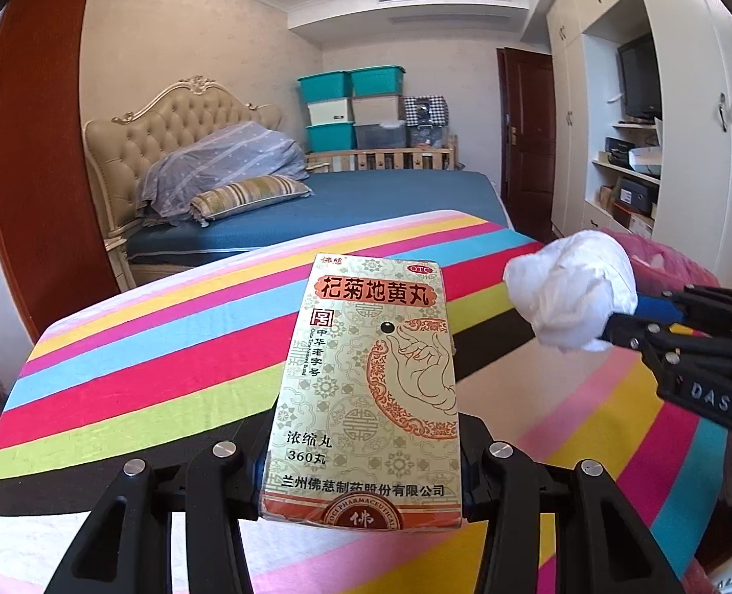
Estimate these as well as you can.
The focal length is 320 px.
Query: How much is the distance from the surface at x=432, y=166 to the surface at x=245, y=490? [meters]
Result: 3.37
Query: How much is the distance from the surface at x=378, y=146 to the surface at x=493, y=364? [meters]
Result: 3.35
Query: How much is the distance from the surface at x=124, y=307 to the surface at x=418, y=162? [meters]
Result: 3.17
Query: Which is nearer in depth, the surface at x=493, y=364 or the surface at x=418, y=162?
Result: surface at x=493, y=364
Query: the depth at the surface at x=378, y=146? [meters]
Result: 3.12
Query: The surface at x=421, y=102 vs the surface at x=245, y=490: is the first one nearer the camera? Reply YES or NO.
Result: NO
